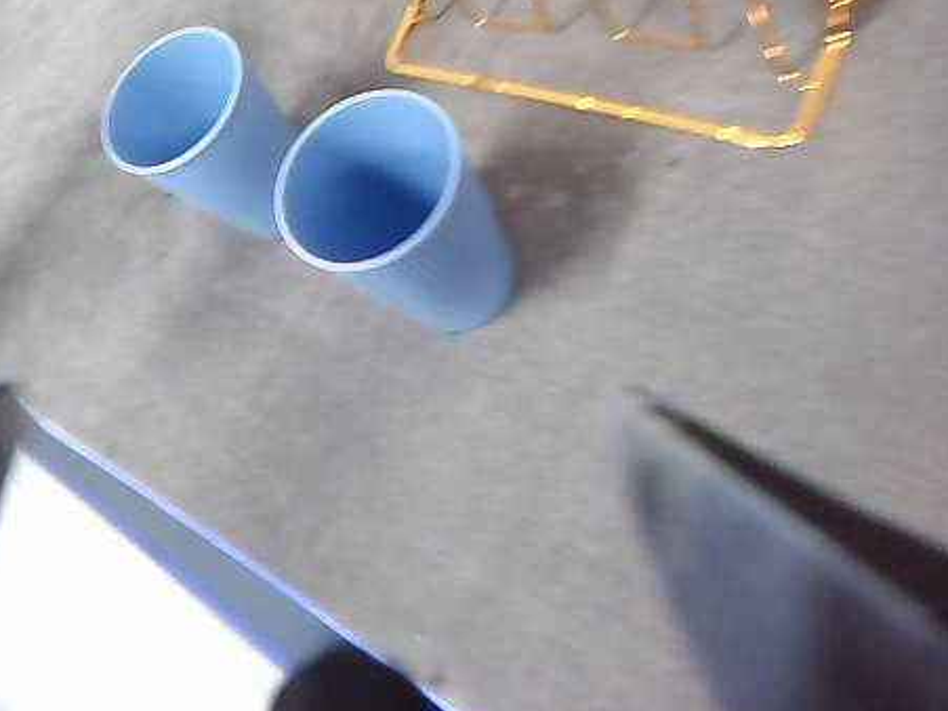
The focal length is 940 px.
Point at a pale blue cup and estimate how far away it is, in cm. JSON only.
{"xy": [383, 205], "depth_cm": 45.4}
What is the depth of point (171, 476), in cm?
49.0
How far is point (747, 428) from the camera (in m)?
0.374
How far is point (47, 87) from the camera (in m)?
0.690
